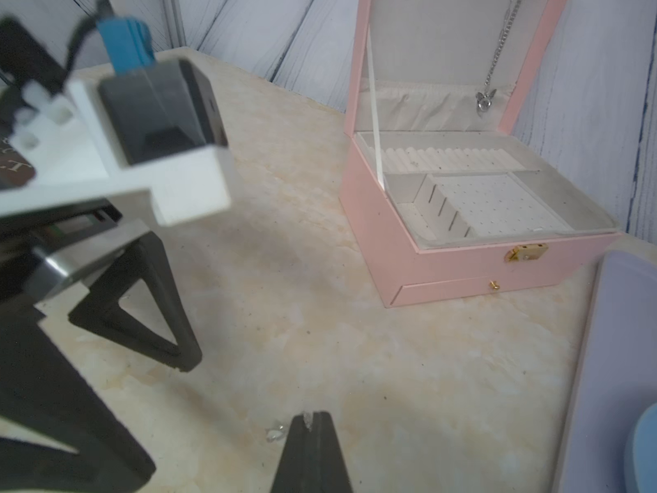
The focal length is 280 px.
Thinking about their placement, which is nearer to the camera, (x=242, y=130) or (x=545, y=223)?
(x=545, y=223)

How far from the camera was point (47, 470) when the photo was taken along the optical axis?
8.5 cm

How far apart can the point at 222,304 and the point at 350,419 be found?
13.7cm

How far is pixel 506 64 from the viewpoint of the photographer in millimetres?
357

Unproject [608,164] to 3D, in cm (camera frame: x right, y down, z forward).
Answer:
(37.8, -10.3, 41.5)

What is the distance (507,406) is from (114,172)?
0.29 meters

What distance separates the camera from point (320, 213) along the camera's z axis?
34.1 centimetres

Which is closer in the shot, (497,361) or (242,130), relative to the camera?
(497,361)

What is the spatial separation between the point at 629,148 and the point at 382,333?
0.42 m

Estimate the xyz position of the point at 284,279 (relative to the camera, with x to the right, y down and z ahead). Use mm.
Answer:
(-44, 31, 269)

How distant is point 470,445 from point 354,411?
0.288 ft

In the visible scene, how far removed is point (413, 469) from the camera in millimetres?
189

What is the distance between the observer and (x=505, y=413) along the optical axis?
0.23m

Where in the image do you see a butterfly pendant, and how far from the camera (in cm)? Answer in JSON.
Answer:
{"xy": [485, 101], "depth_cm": 37.0}

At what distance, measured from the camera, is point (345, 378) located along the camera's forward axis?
21.9 centimetres

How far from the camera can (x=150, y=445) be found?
0.546ft

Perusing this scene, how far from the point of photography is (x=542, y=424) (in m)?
0.23

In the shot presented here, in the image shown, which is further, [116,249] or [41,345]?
[116,249]
